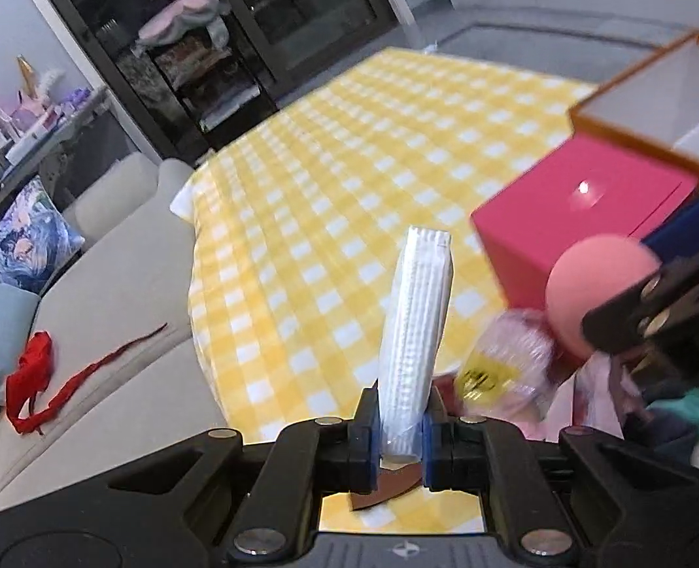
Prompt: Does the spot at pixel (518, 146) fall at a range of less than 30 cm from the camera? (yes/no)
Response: no

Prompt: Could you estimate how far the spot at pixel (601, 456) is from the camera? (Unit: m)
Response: 0.077 m

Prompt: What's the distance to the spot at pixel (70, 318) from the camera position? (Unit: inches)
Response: 35.3 in

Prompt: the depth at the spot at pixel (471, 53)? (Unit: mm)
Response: 1881 mm

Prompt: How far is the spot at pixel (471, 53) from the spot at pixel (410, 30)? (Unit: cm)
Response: 82.6 cm

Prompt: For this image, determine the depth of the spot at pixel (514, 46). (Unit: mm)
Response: 1733 mm

